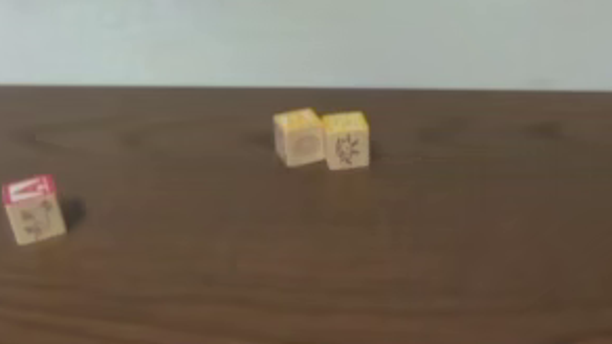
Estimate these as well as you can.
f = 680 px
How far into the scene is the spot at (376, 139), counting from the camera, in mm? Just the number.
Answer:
524
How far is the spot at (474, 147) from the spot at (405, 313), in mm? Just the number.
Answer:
192
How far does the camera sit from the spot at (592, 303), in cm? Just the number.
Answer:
34.9
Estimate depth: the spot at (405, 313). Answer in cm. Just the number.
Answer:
35.4
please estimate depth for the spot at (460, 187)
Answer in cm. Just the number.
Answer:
45.5
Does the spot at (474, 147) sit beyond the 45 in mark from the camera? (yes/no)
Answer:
No.
